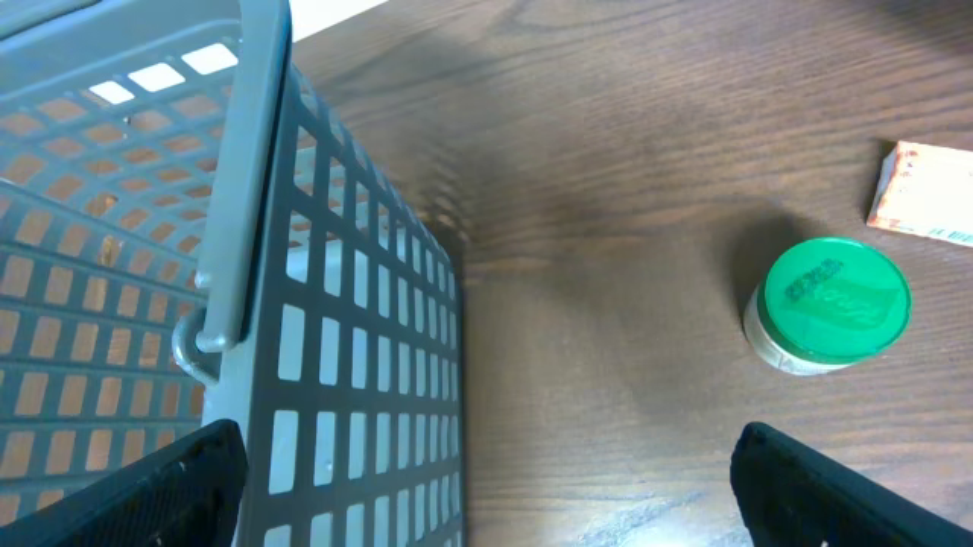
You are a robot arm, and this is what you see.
Input: Tell me how much farther the gripper must advance to line up with the green-lidded jar.
A) 483 mm
B) 266 mm
C) 146 mm
D) 879 mm
Output: C) 146 mm
Input: Do I correct left or right to get aligned with the green-lidded jar?
A) left
B) right
Output: B) right
Input: How far are the tips of the gripper jaws from the grey basket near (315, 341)?
A) 108 mm
B) 174 mm
C) 279 mm
D) 67 mm
Output: A) 108 mm
